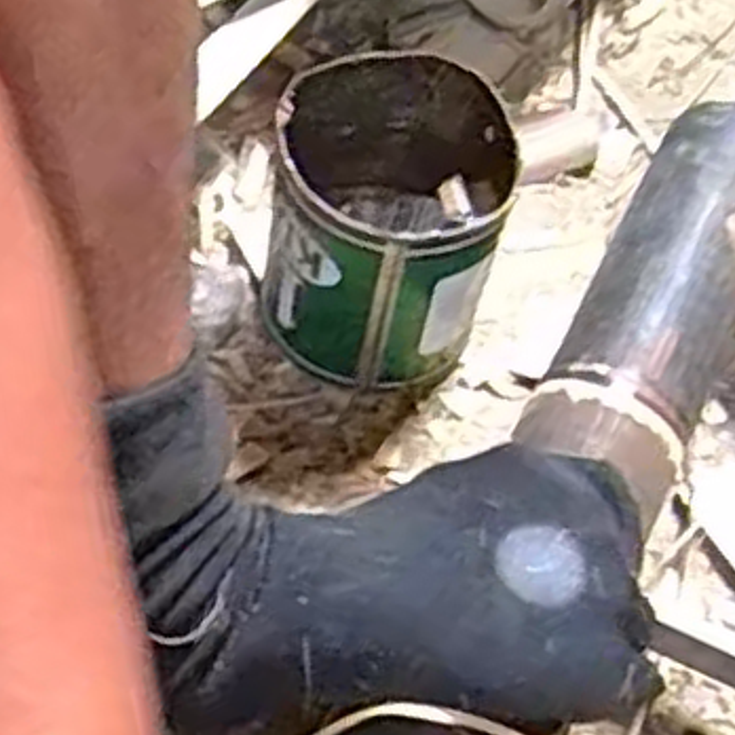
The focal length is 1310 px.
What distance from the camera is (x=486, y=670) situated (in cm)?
42.4

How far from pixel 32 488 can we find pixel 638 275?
13.37 inches

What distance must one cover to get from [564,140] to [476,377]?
0.522 feet

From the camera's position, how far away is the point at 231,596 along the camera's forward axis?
42.3 centimetres

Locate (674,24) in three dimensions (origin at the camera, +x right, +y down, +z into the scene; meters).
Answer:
(0.177, -0.198, 0.736)

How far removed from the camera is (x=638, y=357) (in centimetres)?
52.1

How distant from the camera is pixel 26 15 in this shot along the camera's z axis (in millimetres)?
318

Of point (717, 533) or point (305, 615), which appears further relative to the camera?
point (717, 533)

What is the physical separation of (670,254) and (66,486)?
34.1 cm

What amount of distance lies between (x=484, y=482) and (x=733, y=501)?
0.518 feet

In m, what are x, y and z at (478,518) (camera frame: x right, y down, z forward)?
(0.038, 0.051, 0.450)

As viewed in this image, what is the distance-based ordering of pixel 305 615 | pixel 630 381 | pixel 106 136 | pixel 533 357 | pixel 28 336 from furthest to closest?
pixel 533 357 > pixel 630 381 > pixel 305 615 > pixel 106 136 > pixel 28 336

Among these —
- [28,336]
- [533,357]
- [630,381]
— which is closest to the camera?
[28,336]

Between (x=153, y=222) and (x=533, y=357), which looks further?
(x=533, y=357)

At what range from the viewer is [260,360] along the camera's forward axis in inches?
23.39

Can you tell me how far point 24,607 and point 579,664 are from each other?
21.6cm

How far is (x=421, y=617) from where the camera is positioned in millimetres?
428

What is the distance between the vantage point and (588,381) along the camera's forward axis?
1.695 ft

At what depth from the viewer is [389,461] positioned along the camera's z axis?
57.2 centimetres

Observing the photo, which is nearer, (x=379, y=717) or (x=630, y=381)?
(x=379, y=717)

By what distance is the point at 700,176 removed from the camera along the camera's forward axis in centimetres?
57.6

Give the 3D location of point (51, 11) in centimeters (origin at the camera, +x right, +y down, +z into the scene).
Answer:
(-7.8, -8.8, 32.0)

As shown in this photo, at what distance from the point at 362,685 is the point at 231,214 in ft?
0.944
